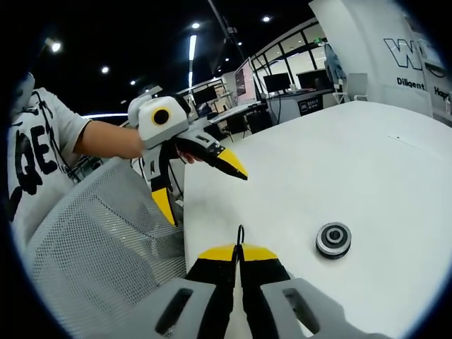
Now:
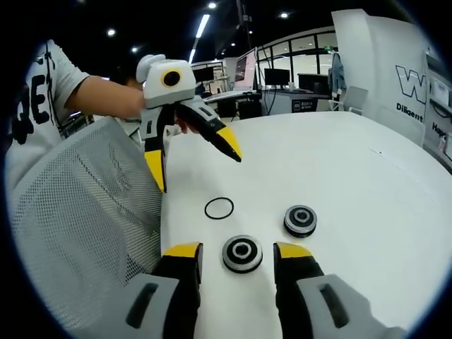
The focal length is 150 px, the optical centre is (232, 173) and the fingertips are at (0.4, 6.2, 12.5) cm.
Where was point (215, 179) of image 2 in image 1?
[232, 203]
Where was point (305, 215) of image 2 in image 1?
[338, 234]
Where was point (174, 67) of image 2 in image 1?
[161, 105]
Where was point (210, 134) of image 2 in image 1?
[213, 159]
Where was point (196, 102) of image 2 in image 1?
[192, 132]
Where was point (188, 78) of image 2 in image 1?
[177, 113]
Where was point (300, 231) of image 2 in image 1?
[334, 253]
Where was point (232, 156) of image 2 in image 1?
[239, 176]
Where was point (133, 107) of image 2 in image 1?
[135, 148]
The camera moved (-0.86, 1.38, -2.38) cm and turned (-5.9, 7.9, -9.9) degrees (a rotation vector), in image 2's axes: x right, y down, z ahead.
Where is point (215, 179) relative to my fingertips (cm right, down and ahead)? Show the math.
Same point in image 1: (232, 203)
Lens distortion: small
Corrected for the turn = (232, 203) rotated by (5.9, -7.9, 9.9) degrees = (208, 185)
Parallax in x = 208 - 215 = -7 px, too small to triangulate
Depth ≈ 28.0 cm
Right of the camera = (x - centre x) * depth / focal length = (215 - 232) * 28.0 / 150 = -3.2 cm
Down from the camera = (y - centre y) * depth / focal length = (179 - 173) * 28.0 / 150 = 1.1 cm
From the fingertips = (right, down, depth) - fingertips = (-3.2, 1.1, 28.0) - (0.4, 6.2, 12.5) = (-3.6, -5.1, 15.5) cm
Would closing now pinch that exact spot? no
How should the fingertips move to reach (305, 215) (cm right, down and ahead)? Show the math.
Same point in image 1: (338, 234)
Lens distortion: too large to triangulate
Depth ≈ 16.3 cm
Right of the camera ≈ 9.0 cm
Down from the camera ≈ 5.1 cm
From the fingertips = (right, down, depth) - fingertips = (9.0, 5.1, 16.3) - (0.4, 6.2, 12.5) = (8.6, -1.1, 3.8) cm
Would closing now pinch that exact spot? no
